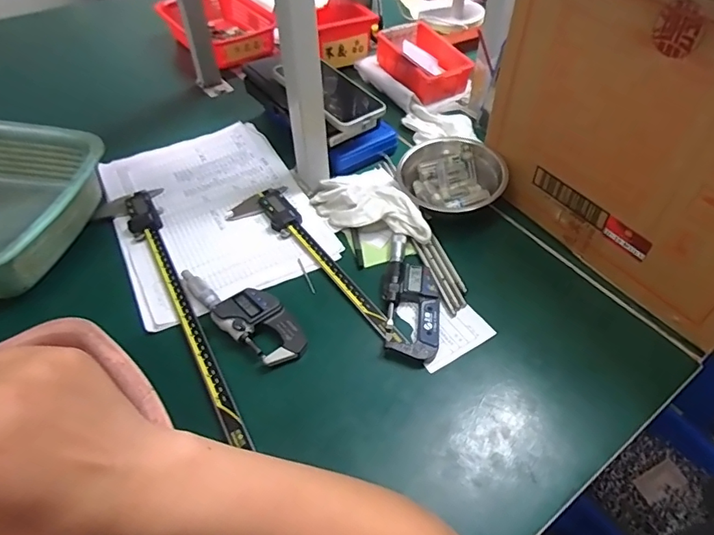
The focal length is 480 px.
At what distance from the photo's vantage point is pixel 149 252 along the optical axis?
0.539 metres

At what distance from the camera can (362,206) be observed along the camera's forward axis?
55.3 centimetres

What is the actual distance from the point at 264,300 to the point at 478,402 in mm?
226

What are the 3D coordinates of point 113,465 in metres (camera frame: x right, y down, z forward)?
(-0.101, 0.083, 0.209)

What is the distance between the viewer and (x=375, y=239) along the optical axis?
0.560 m

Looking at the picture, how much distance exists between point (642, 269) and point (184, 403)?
451mm

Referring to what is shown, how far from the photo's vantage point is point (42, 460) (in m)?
0.187

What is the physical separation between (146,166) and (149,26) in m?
0.482

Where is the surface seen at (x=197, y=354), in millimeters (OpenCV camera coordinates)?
(-146, 81, 455)

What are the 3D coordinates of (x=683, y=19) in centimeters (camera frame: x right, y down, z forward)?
(24.6, -18.7, 34.6)

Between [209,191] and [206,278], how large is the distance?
15.3cm

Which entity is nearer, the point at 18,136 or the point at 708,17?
the point at 708,17

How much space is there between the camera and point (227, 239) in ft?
1.838

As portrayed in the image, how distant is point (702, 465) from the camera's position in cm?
89.3

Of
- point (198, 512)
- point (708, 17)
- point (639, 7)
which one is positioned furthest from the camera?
point (639, 7)

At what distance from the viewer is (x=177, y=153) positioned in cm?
66.1

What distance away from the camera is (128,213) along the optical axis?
572mm

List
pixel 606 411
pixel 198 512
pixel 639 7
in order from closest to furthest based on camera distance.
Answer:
pixel 198 512
pixel 639 7
pixel 606 411

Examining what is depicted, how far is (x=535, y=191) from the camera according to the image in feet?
1.798

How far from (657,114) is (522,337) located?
0.233m

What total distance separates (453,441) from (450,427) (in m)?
0.012

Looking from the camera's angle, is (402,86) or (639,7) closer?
(639,7)

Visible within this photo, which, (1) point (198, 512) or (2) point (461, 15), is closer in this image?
(1) point (198, 512)
